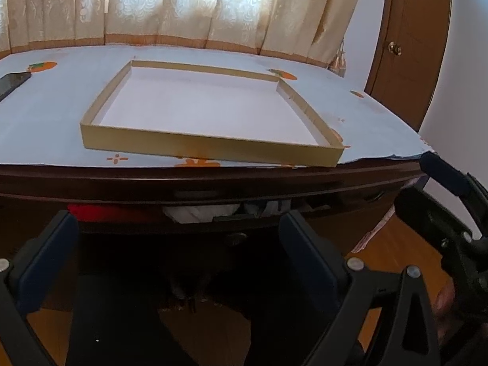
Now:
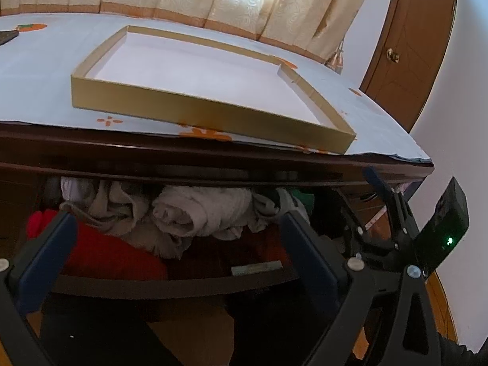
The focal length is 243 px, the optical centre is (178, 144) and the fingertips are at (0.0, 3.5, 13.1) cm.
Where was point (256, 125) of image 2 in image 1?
[243, 151]
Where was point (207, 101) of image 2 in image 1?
[196, 136]
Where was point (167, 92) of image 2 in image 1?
[162, 132]
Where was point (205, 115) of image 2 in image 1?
[196, 148]
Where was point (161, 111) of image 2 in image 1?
[159, 147]
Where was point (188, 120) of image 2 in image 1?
[182, 153]
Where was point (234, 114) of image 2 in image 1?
[222, 144]
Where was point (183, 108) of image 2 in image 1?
[177, 143]
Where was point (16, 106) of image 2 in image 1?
[37, 149]
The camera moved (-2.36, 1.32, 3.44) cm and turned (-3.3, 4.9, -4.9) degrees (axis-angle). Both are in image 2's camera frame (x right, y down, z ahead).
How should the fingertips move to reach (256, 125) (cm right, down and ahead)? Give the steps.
In image 1: (243, 151)
Lens distortion: small
With the camera's turn undone = (243, 151) rotated by (3.3, -4.9, 4.9) degrees = (221, 142)
Parallax in x = 221 - 256 = -35 px
Pixels from centre = 221 - 178 = 43 px
Depth = (focal length * move right - pixels from centre * move ahead) / parallax = (243 * (-2.36) - 43 * 3.44) / (-35) = (-573.48 - 147.92) / (-35) = -721.4 / (-35) = 20.6 cm
Right of the camera ≈ 6.9 cm
Down from the camera ≈ -1.6 cm
Offset = (right, down, depth) - fingertips = (6.9, -1.6, 20.6) - (0.0, 3.5, 13.1) = (6.9, -5.1, 7.5) cm
Is that point where the fingertips would close? no
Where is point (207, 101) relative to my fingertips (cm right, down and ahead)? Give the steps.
In image 1: (196, 136)
Lens distortion: small
With the camera's turn undone = (196, 136) rotated by (3.3, -4.9, 4.9) degrees = (176, 123)
Parallax in x = 176 - 207 = -31 px
Pixels from centre = 176 - 178 = -2 px
Depth = (focal length * move right - pixels from centre * move ahead) / parallax = (243 * (-2.36) - (-2) * 3.44) / (-31) = (-573.48 - (-6.88)) / (-31) = -566.6 / (-31) = 18.3 cm
Right of the camera = (x - centre x) * depth / focal length = (207 - 178) * 18.3 / 243 = 2.2 cm
Down from the camera = (y - centre y) * depth / focal length = (101 - 144) * 18.3 / 243 = -3.2 cm
Offset = (right, down, depth) - fingertips = (2.2, -3.2, 18.3) - (0.0, 3.5, 13.1) = (2.2, -6.7, 5.2) cm
Is that point where the fingertips would close? no
